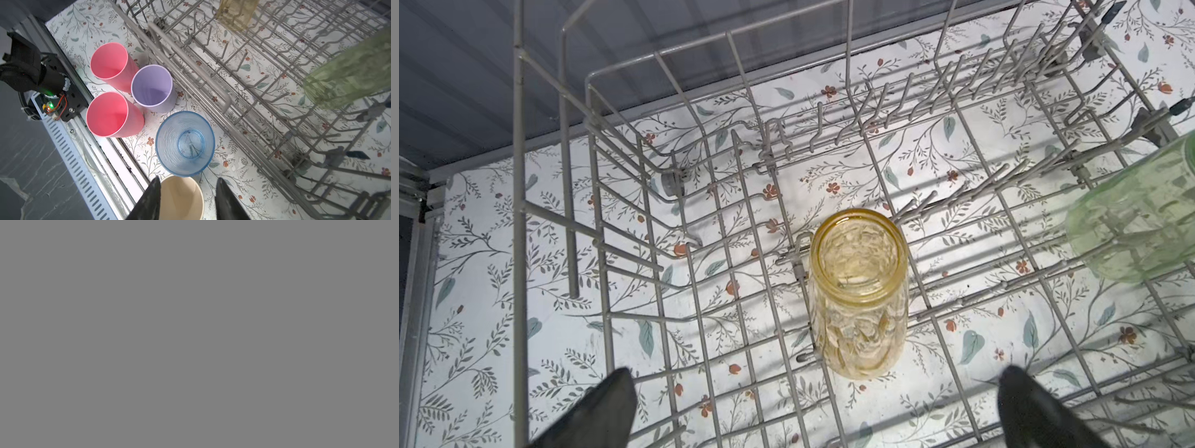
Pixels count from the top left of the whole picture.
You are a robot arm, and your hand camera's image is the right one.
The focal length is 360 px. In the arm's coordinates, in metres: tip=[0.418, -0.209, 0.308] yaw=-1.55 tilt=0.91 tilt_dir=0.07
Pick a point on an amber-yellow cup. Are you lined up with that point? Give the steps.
Amber-yellow cup: at (859, 299)
Where the gripper would land if lowered vertically: (833, 368)
Gap right in the image ~ 0.019 m
Gap up in the image ~ 0.035 m
Image right, in the arm's axes = (cos(yaw), sin(yaw)) = (cos(-1.55), sin(-1.55)) = (0.021, -1.000)
Image up, in the arm's axes = (-sin(yaw), cos(yaw)) = (1.000, 0.021)
Move = gap right * image right + gap up * image up = 0.019 * (0.021, -1.000) + 0.035 * (1.000, 0.021) = (0.035, -0.018) m
New position = tip + move = (0.418, -0.209) + (0.035, -0.018) = (0.453, -0.227) m
Distance to move = sqrt(0.035**2 + (-0.018)**2) = 0.039 m
Lined up (within 0.02 m)? 0.039 >= 0.02, so no
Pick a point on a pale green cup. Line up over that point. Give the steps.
Pale green cup: at (1161, 209)
Where the gripper would land if lowered vertically: (833, 368)
Gap right in the image ~ 0.232 m
Gap up in the image ~ 0.092 m
Image right, in the arm's axes = (cos(yaw), sin(yaw)) = (cos(-1.55), sin(-1.55)) = (0.021, -1.000)
Image up, in the arm's axes = (-sin(yaw), cos(yaw)) = (1.000, 0.021)
Move = gap right * image right + gap up * image up = 0.232 * (0.021, -1.000) + 0.092 * (1.000, 0.021) = (0.097, -0.230) m
New position = tip + move = (0.418, -0.209) + (0.097, -0.230) = (0.515, -0.439) m
Distance to move = sqrt(0.097**2 + (-0.230)**2) = 0.250 m
Lined up to begin with (within 0.02 m)? 0.250 >= 0.02, so no
